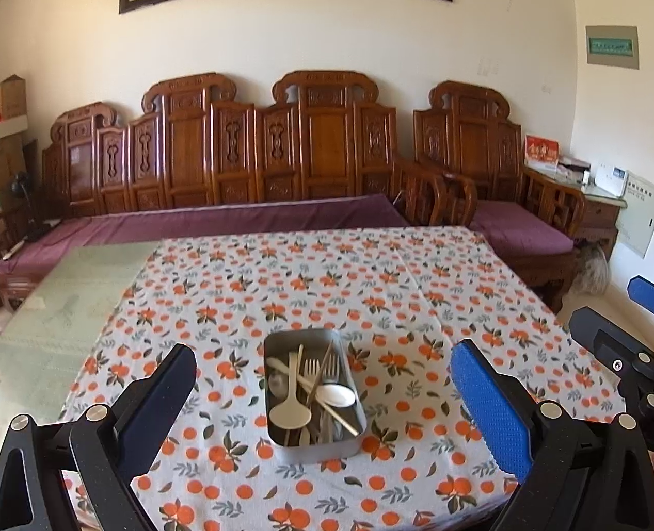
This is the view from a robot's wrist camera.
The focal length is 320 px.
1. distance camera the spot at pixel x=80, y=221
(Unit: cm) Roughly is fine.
135
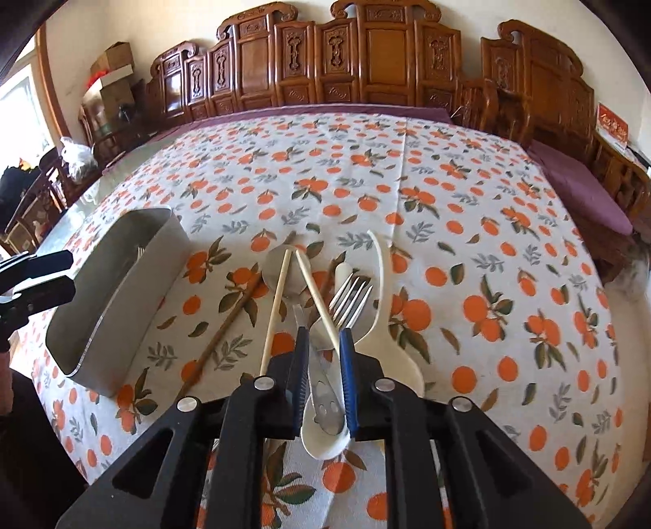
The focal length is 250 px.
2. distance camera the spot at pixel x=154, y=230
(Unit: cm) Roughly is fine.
27
